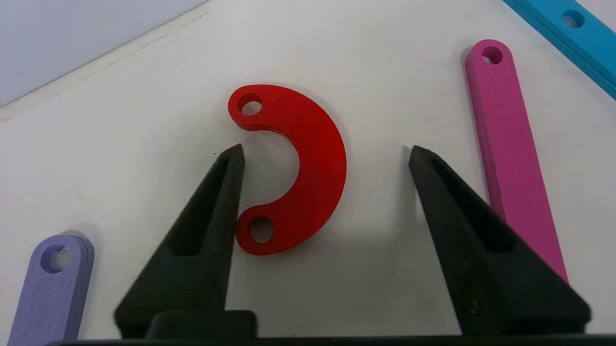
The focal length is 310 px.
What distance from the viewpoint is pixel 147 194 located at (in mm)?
124

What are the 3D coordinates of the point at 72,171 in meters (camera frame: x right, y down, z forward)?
(-0.096, 0.000, 0.127)

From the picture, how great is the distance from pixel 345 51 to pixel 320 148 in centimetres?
5.2

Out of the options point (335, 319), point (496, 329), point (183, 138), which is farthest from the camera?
point (183, 138)

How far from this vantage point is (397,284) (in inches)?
4.50

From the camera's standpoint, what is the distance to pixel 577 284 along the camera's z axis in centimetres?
11.3

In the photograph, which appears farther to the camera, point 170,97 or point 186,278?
point 170,97

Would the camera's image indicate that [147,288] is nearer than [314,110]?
Yes

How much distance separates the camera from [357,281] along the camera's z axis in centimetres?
11.5

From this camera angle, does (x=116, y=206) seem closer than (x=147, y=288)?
No

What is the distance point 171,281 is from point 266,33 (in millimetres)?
120

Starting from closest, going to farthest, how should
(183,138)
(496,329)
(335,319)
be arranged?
(496,329)
(335,319)
(183,138)

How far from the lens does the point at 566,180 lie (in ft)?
0.410

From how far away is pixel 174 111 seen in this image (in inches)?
5.33

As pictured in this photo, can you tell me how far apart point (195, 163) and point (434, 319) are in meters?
0.109

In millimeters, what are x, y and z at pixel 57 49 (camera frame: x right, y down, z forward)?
(-117, -57, 145)

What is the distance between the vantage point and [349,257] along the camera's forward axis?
0.385 ft

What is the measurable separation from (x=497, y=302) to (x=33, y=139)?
17.7 cm

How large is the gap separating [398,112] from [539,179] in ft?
0.198

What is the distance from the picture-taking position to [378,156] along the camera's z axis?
0.129 m

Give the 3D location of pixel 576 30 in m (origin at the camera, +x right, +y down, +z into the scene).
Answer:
(0.123, -0.064, 0.139)

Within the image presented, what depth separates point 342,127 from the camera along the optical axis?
13.3 centimetres

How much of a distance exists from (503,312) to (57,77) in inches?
7.39
